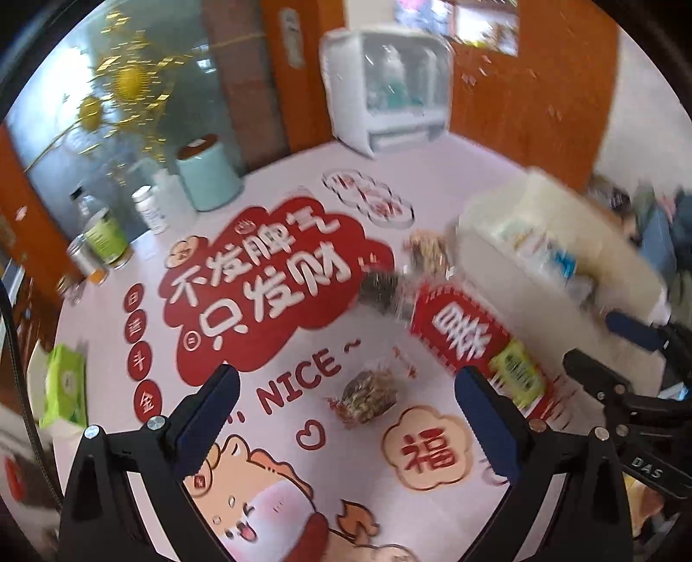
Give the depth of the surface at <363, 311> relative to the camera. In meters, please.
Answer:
It's 0.293m away.
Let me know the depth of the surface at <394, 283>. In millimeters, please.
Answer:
It's 297mm away.
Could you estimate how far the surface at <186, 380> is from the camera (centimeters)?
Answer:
I'd estimate 25.6cm.
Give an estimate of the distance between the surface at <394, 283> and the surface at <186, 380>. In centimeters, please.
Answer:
The distance is about 26.6cm.
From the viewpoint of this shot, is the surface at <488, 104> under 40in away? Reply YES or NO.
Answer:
NO
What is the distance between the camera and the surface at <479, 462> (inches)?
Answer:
Roughly 7.3in from the viewpoint.
